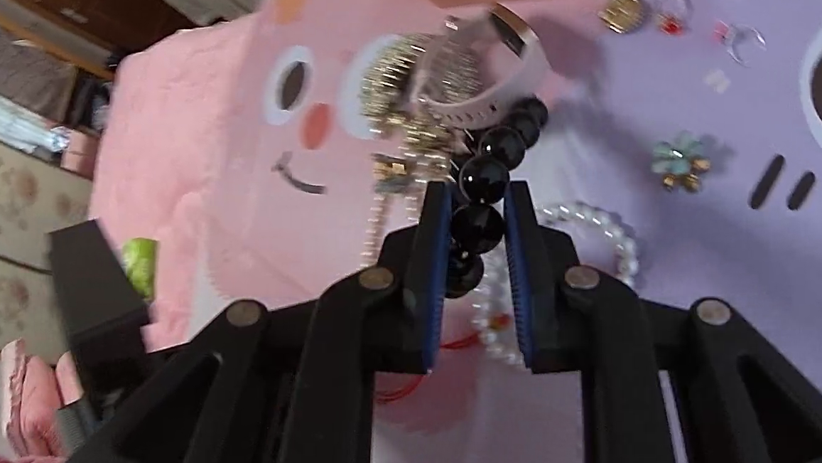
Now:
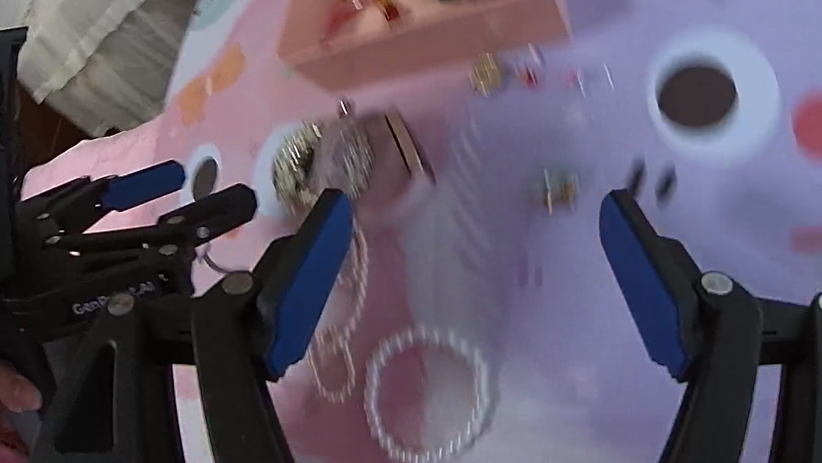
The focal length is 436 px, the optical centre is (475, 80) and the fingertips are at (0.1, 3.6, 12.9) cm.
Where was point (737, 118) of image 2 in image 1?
out of view
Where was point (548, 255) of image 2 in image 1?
[660, 245]
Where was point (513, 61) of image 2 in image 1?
[653, 2]
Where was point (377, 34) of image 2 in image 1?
out of view
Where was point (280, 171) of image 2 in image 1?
[371, 88]
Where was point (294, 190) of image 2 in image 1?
[385, 110]
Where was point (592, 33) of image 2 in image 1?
out of view
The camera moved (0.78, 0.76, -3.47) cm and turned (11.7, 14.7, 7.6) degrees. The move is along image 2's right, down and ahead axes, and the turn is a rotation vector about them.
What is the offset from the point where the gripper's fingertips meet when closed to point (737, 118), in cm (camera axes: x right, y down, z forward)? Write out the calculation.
Match in image 1: out of view, so can't triangulate
Depth by eye ≈ 17.7 cm
Right of the camera ≈ 12.3 cm
Down from the camera ≈ 1.8 cm
From the fingertips = (right, down, depth) − fingertips = (12.3, 1.8, 17.7) − (0.1, 3.6, 12.9) = (12.2, -1.8, 4.8) cm
Is that point where the fingertips would close? no
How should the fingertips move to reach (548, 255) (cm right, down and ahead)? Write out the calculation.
Match in image 1: (660, 245)
Lens distortion: large, but it has little effect on this depth
Without the rotation = (660, 245) rotated by (-11.7, -14.7, -7.6) degrees = (575, 318)
Disparity in y = 318 − 255 = 63 px
Pixels from centre = 318 − 80 = 238 px
Depth = (focal length × move down − pixels from centre × move ahead) ÷ disparity = (436 × 0.76 − 238 × (-3.47)) ÷ 63 = (331.36 − (-825.86)) ÷ 63 = 1157.22 ÷ 63 = 18.4 cm
Right of the camera ≈ 3.3 cm
Down from the camera ≈ 7.9 cm
From the fingertips = (right, down, depth) − fingertips = (3.3, 7.9, 18.4) − (0.1, 3.6, 12.9) = (3.2, 4.3, 5.5) cm
Is that point where the fingertips would close? no
